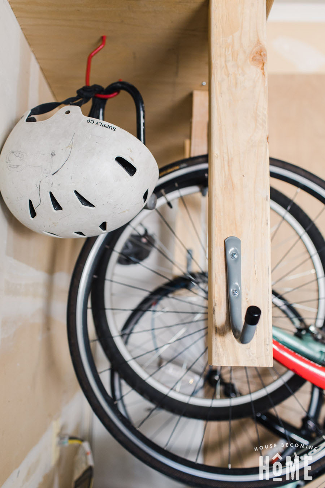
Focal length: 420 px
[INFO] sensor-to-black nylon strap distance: 69.8 centimeters
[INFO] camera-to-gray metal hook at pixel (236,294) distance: 63.1 centimeters
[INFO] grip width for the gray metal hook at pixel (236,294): 4.7 centimeters
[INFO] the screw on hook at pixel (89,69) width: 6.6 centimeters
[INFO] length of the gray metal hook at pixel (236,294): 16.0 centimeters
